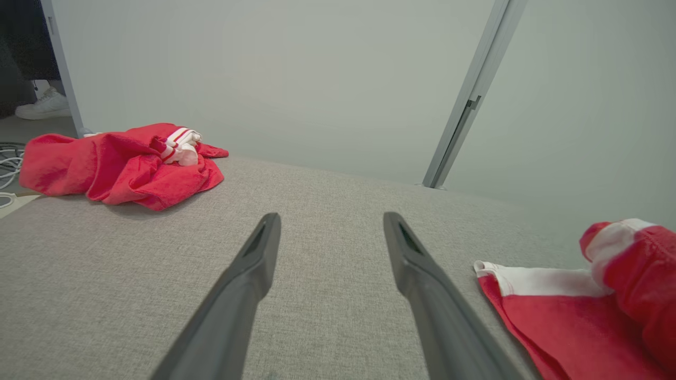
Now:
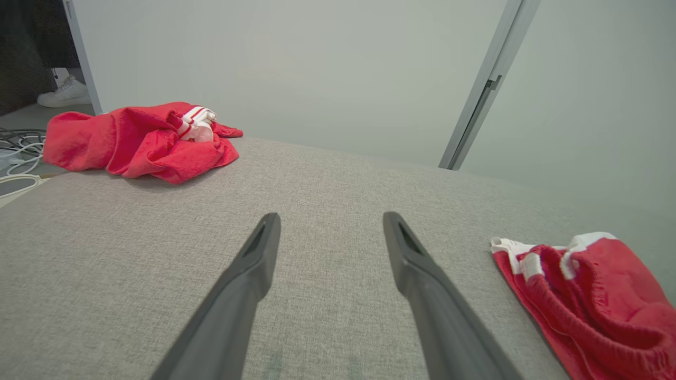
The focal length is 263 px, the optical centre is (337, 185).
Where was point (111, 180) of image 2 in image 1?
[91, 207]
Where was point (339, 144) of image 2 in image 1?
[326, 161]
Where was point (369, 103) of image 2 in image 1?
[355, 121]
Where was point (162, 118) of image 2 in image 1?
[145, 144]
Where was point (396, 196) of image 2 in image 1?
[381, 219]
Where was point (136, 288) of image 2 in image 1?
[116, 326]
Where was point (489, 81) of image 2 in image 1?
[469, 101]
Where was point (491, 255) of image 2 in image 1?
[474, 279]
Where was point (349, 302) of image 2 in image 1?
[334, 335]
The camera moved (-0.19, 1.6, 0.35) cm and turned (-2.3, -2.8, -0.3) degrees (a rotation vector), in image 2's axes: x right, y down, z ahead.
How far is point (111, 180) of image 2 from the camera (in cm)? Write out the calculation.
Match in image 1: (91, 207)
Lens distortion: too large to triangulate
Depth ~ 27.9 cm
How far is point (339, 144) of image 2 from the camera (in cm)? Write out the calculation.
Match in image 1: (326, 161)
Lens distortion: small
Without the rotation = (326, 161) rotated by (2.3, 2.8, 0.3) degrees = (339, 150)
Disparity in y = 150 - 144 = 6 px, too small to triangulate
Depth ~ 72.8 cm
